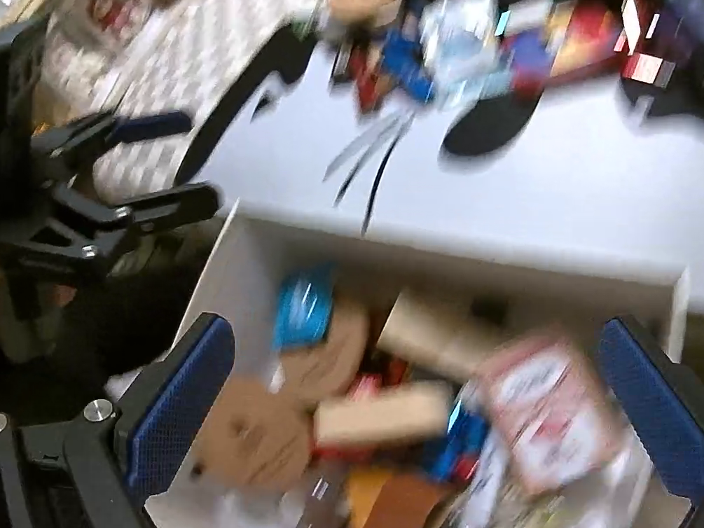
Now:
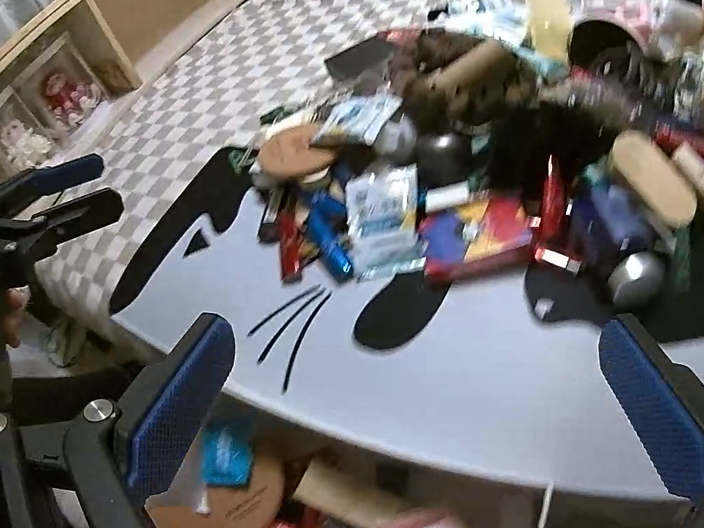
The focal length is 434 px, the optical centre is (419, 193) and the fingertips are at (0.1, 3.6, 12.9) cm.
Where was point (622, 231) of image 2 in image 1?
out of view
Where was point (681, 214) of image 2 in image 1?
out of view
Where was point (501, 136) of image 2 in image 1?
out of view
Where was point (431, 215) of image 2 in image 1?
[512, 37]
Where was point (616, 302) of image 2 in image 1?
out of view
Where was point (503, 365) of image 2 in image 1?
[605, 168]
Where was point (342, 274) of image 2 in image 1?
[424, 98]
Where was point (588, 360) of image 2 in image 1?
[694, 160]
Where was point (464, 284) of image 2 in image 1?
[554, 97]
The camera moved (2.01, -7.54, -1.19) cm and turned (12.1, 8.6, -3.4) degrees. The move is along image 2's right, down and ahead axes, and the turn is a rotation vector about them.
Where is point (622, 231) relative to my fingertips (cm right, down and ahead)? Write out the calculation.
In image 1: out of view, so can't triangulate
Estimated depth: about 28.2 cm
Right of the camera: about 14.4 cm
Down from the camera: about 2.7 cm
Offset = (right, down, depth) - fingertips = (14.4, 2.7, 28.2) - (0.1, 3.6, 12.9) = (14.3, -0.9, 15.3) cm
Between the fingers? no
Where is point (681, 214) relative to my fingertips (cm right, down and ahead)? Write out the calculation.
In image 1: out of view, so can't triangulate
Estimated depth: about 29.7 cm
Right of the camera: about 20.6 cm
Down from the camera: about 1.7 cm
Offset = (right, down, depth) - fingertips = (20.6, 1.7, 29.7) - (0.1, 3.6, 12.9) = (20.5, -1.9, 16.8) cm
Between the fingers? no
